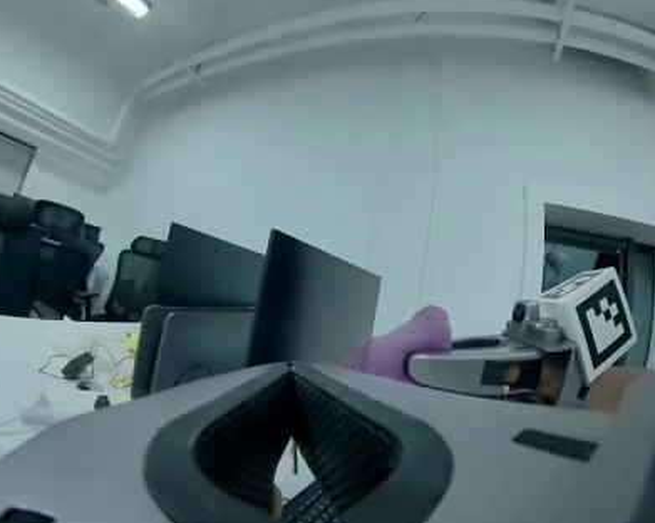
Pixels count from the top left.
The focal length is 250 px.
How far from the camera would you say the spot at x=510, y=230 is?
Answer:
~1.23 meters
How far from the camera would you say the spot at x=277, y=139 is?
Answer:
~1.81 meters
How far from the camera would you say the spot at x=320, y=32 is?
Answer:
~1.43 meters
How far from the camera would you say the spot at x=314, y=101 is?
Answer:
~1.76 meters
